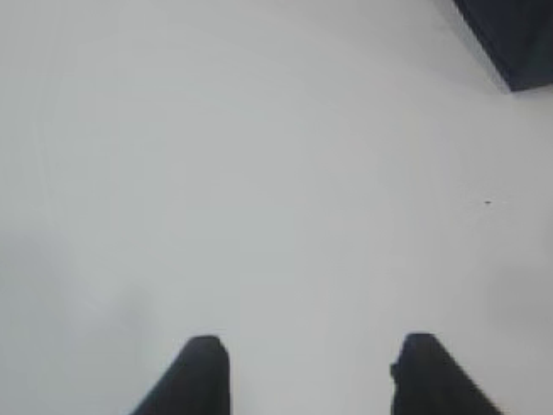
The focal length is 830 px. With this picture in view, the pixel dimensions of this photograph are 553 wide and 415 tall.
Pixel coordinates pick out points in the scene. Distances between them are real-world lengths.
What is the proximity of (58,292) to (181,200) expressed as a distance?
67mm

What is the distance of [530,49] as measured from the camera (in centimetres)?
38.9

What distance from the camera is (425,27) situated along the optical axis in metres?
0.44

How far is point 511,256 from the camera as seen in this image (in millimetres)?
353

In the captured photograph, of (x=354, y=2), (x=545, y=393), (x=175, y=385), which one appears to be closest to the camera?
(x=175, y=385)

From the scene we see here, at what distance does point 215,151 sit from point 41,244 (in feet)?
0.30

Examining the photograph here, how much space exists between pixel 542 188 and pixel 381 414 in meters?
0.13

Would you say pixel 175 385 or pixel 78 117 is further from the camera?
pixel 78 117

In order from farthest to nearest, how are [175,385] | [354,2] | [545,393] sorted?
[354,2]
[545,393]
[175,385]

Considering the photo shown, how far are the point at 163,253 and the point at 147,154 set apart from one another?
5.8 centimetres

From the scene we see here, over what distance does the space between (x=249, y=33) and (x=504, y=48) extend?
0.14m

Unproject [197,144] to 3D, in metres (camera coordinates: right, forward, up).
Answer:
(-0.039, 0.404, 0.031)

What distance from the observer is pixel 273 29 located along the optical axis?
448 mm

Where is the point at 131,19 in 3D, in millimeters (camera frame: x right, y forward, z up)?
(-81, 461, 105)

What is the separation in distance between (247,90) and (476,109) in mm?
115

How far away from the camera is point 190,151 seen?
1.317 ft

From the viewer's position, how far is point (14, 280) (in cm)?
36.6

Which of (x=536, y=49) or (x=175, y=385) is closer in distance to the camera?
(x=175, y=385)

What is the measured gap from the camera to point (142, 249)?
0.37 m

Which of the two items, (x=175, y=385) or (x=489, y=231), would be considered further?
(x=489, y=231)

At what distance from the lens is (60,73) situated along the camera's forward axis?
0.44 meters

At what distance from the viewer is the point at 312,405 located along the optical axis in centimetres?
32.1

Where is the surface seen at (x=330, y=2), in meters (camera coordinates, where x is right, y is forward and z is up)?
(0.030, 0.458, 0.114)
